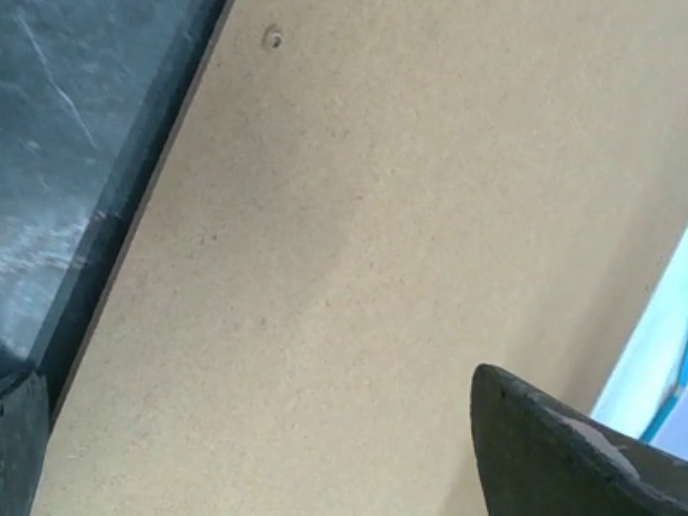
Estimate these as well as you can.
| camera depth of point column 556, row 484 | 10.5 centimetres |
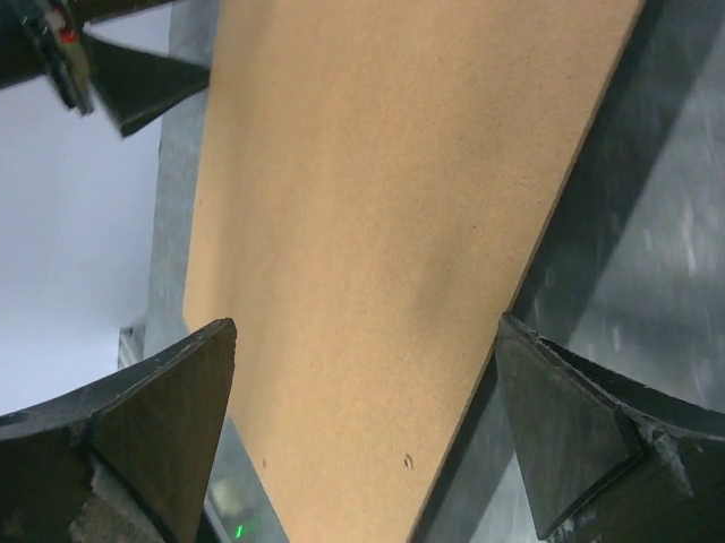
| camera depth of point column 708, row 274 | 13.3 centimetres |
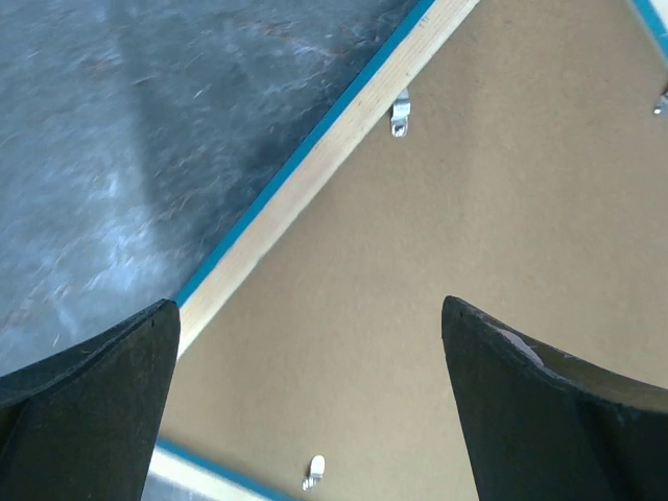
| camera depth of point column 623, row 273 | 27.6 centimetres |
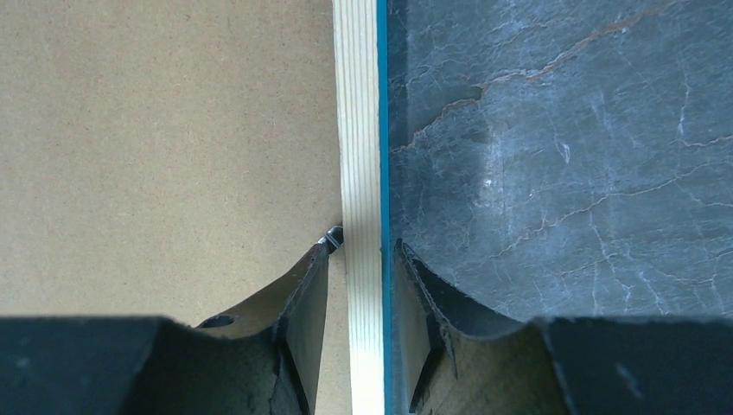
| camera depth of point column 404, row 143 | 14.7 centimetres |
